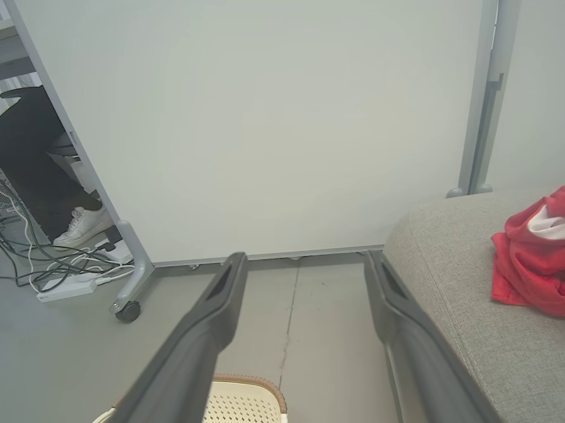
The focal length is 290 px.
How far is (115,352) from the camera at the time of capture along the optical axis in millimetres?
768

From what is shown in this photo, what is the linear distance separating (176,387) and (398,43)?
73.0 cm

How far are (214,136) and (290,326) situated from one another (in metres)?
0.525

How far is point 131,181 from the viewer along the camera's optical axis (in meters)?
0.838

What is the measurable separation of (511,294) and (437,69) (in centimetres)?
54.5

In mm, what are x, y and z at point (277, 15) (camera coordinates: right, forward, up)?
(-9, 618, 398)

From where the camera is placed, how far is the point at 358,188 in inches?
30.66

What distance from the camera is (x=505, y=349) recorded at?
234 mm

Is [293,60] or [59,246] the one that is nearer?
[293,60]

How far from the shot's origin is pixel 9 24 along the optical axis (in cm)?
69.3

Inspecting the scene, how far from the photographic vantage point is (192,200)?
848 mm

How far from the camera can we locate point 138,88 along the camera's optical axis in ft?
2.346

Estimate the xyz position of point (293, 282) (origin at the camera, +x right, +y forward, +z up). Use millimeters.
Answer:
(36, 890, -225)

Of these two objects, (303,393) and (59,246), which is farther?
(59,246)

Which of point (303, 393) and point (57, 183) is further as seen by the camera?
point (57, 183)

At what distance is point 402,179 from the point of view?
753 millimetres

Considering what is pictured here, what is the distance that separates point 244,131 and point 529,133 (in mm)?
695

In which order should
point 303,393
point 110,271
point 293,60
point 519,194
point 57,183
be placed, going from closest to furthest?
point 519,194 → point 303,393 → point 293,60 → point 110,271 → point 57,183

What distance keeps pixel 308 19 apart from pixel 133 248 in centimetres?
80.1

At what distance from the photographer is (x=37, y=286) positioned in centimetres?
109.1

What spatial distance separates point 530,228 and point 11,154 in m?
1.631

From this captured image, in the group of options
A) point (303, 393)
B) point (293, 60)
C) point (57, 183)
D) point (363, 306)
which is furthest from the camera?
point (57, 183)

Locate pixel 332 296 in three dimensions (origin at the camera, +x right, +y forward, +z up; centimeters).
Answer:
(14.3, 80.9, -24.6)
